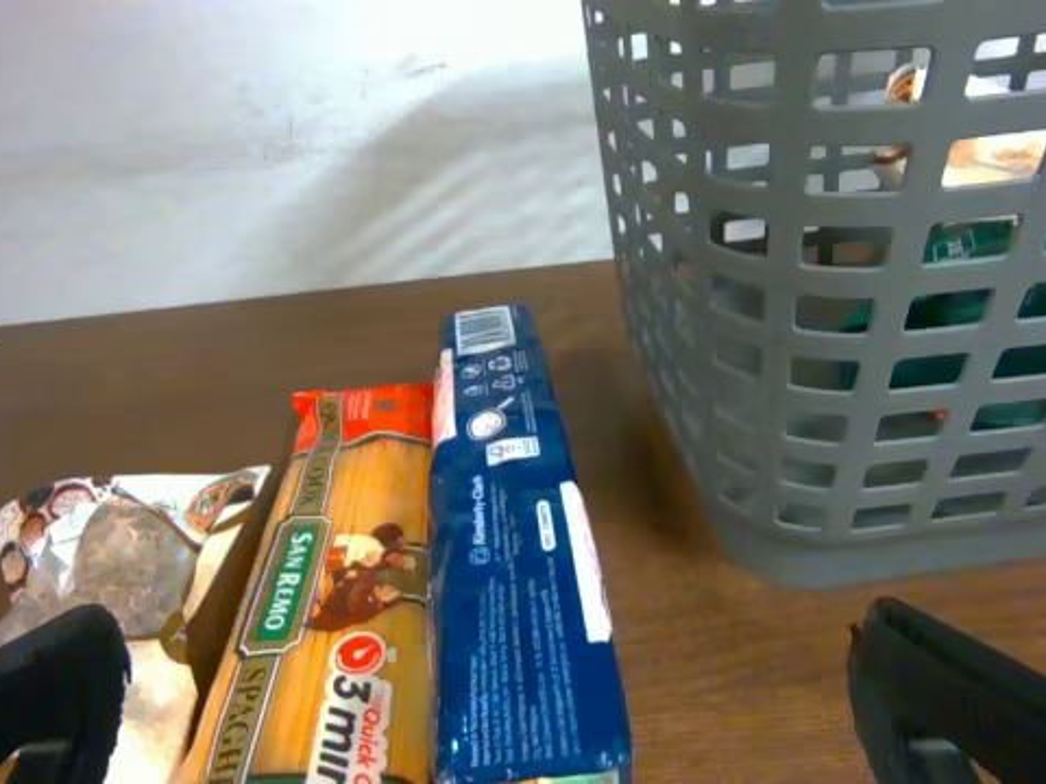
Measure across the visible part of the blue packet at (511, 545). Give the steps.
Actual span ≈ 5.7 cm
Opposite edges: (431, 548), (590, 543)
Apparent span = √((590 − 431)² + (548 − 543)²) = 159 px
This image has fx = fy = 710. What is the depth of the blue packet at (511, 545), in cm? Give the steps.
Depth = focal length × actual span / apparent span = 710 × 5.7 / 159 = 25.5 cm
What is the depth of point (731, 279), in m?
0.232
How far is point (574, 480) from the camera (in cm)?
26.9
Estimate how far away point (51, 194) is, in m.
0.579
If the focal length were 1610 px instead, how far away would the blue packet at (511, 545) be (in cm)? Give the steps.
Depth = focal length × actual span / apparent span = 1610 × 5.7 / 159 = 57.7 cm
